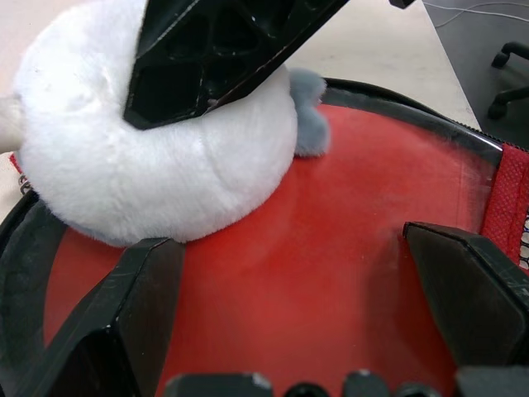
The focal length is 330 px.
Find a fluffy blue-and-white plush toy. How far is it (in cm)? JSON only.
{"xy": [126, 185], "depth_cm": 8.0}
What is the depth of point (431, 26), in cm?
19.2
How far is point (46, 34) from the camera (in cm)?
8.2
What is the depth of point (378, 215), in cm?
11.3
